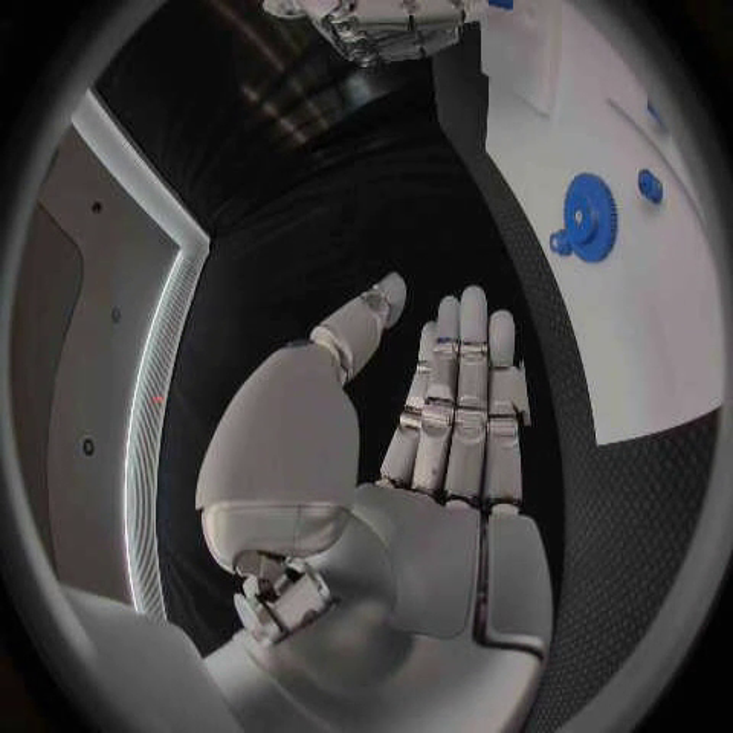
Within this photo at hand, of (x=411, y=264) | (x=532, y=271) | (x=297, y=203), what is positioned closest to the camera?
(x=532, y=271)

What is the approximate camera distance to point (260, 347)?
2.722 feet

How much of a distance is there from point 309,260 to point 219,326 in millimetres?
626

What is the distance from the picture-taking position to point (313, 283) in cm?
81.5

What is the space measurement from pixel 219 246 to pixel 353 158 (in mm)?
1127

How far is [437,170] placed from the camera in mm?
739

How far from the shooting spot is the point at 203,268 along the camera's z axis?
126.7cm

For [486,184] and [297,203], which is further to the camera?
[297,203]

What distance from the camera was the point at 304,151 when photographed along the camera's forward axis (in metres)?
0.954

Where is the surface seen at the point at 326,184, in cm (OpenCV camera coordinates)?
(-24.0, -81.9, 97.5)

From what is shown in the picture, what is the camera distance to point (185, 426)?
0.904m

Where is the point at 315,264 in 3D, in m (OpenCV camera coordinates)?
(-0.232, -0.354, 0.840)

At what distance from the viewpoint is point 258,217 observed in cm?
113.1

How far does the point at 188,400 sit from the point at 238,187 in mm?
1169

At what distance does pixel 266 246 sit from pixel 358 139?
0.725 meters

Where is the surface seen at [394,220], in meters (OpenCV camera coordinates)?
(0.104, -0.476, 0.760)

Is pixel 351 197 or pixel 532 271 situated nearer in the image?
pixel 532 271

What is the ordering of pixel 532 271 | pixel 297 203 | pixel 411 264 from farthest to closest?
pixel 297 203 > pixel 411 264 > pixel 532 271

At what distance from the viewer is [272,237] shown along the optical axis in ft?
3.311

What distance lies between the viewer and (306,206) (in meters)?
0.976

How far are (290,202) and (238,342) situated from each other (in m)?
0.729

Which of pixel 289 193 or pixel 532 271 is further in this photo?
pixel 289 193

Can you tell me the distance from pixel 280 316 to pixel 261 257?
0.410 meters
